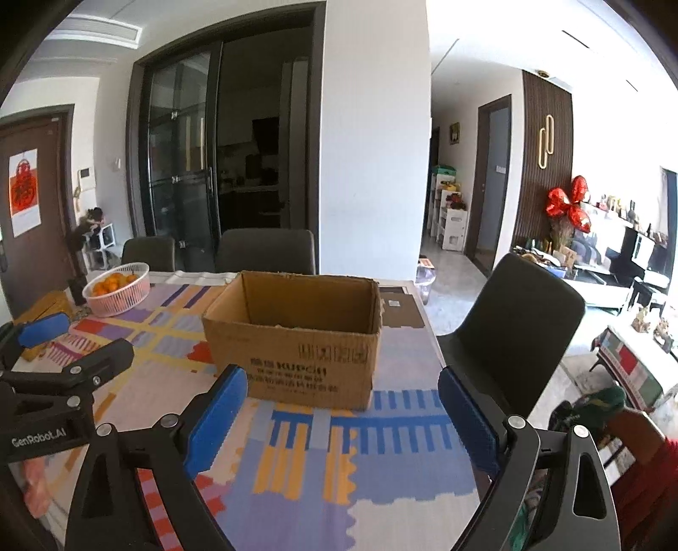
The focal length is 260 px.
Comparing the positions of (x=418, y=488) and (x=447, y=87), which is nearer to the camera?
(x=418, y=488)

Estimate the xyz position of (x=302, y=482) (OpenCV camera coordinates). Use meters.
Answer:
(-0.049, 0.232, 0.254)

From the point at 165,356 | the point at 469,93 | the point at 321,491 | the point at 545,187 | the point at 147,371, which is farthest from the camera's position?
the point at 469,93

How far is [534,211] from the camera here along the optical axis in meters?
1.917

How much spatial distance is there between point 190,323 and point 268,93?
68.03 inches

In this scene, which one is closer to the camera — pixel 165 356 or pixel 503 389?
pixel 165 356

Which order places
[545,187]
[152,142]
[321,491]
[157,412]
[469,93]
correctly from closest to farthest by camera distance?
1. [321,491]
2. [157,412]
3. [152,142]
4. [545,187]
5. [469,93]

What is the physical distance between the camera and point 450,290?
2391mm

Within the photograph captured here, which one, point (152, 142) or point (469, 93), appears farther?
point (469, 93)

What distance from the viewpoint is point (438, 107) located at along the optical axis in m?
3.338

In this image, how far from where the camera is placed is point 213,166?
4.674 ft

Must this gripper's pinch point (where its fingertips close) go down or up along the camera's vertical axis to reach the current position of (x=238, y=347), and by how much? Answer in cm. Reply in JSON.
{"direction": "down", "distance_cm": 3.6}

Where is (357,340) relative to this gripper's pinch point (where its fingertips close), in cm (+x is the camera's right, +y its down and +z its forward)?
(1.5, 1.7, 15.9)

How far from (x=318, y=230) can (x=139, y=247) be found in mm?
970

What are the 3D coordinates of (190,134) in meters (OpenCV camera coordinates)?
(-1.048, -1.082, 1.330)

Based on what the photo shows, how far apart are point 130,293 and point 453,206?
367.3 cm

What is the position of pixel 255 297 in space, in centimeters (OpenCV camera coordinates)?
(-15.5, 1.0, 44.5)

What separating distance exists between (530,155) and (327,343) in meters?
2.564

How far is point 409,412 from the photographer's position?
0.355 metres

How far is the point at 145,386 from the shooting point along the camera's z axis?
350 millimetres

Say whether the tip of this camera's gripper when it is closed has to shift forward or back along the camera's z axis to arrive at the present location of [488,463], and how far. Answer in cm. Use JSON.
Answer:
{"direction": "back", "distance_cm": 6.7}

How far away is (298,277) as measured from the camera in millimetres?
420

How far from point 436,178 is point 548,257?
7.785ft

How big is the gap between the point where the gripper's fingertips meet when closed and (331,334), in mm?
160

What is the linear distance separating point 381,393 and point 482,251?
3484 millimetres

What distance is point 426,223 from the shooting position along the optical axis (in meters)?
4.155

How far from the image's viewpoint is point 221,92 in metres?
1.317
